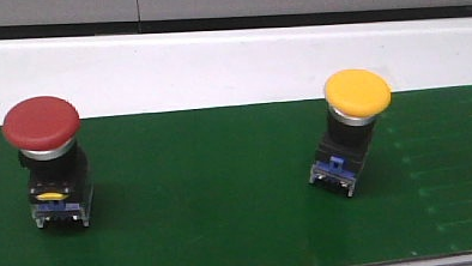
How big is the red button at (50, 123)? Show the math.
Actual span: about 3.7 cm
Edges: (4, 123), (79, 123)
Span in pixels = 79 - 4 = 75 px
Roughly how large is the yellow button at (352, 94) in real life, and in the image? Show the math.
Actual span: about 3.6 cm
Edges: (325, 94), (391, 94)
Span in pixels = 391 - 325 = 66 px
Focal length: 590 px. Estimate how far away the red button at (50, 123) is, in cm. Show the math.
Distance from the camera = focal length * actual span / span in pixels = 590 * 3.7 / 75 = 29.1 cm
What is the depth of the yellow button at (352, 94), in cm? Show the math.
Distance from the camera = focal length * actual span / span in pixels = 590 * 3.6 / 66 = 32.2 cm
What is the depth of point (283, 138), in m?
0.408
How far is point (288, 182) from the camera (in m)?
0.380
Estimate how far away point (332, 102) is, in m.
0.320
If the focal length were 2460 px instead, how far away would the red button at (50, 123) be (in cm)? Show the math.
Distance from the camera = focal length * actual span / span in pixels = 2460 * 3.7 / 75 = 121.4 cm
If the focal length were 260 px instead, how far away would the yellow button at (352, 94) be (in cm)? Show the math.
Distance from the camera = focal length * actual span / span in pixels = 260 * 3.6 / 66 = 14.2 cm
